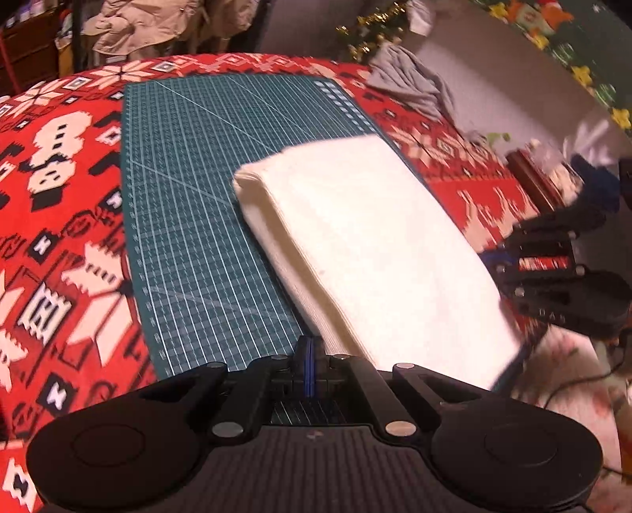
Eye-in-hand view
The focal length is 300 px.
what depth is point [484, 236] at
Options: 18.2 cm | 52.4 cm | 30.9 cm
30.9 cm
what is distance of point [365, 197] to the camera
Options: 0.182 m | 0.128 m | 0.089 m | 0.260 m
0.182 m
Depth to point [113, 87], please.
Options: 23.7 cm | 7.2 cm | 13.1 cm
23.7 cm
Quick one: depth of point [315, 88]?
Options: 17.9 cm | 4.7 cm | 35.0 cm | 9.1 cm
35.0 cm
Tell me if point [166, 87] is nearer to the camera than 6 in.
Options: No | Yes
No
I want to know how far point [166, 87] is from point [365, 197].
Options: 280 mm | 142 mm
280 mm
